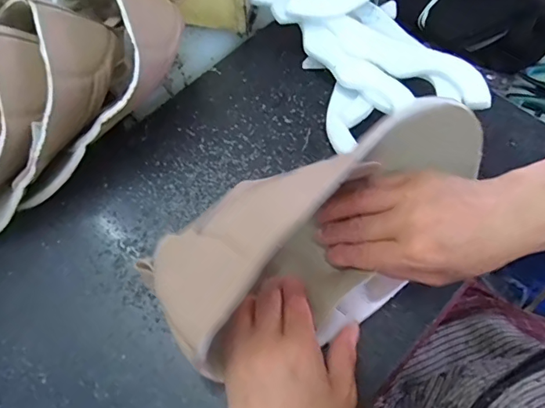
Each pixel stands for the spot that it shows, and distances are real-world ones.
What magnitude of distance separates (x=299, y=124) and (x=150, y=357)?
237 mm

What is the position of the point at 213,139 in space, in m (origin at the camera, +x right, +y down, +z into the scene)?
(-0.054, -0.059, 0.413)

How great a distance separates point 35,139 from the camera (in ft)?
1.09

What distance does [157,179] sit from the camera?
0.40 m

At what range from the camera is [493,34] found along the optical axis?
1.477ft

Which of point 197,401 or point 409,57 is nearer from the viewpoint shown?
point 197,401

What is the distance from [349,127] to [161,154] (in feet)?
0.55

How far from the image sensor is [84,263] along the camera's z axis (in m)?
0.36

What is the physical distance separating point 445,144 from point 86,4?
358 mm

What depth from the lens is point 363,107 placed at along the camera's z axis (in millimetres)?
404

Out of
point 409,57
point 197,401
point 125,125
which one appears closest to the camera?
point 197,401

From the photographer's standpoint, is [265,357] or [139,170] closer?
[265,357]

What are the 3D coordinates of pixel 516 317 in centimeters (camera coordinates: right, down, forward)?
(26.6, 12.4, 51.1)

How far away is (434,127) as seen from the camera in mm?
336

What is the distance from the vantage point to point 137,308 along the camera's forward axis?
34.4 cm

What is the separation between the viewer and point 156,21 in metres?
0.37

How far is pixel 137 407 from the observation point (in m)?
0.31

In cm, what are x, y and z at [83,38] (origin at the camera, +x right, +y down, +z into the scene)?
(-15.5, -13.6, 36.7)

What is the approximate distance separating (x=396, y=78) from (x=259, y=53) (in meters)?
0.15

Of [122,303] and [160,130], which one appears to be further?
[160,130]

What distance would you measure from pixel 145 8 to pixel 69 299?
23.8 cm

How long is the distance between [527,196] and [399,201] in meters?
0.08

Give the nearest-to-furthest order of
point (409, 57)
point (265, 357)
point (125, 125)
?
point (265, 357) → point (409, 57) → point (125, 125)
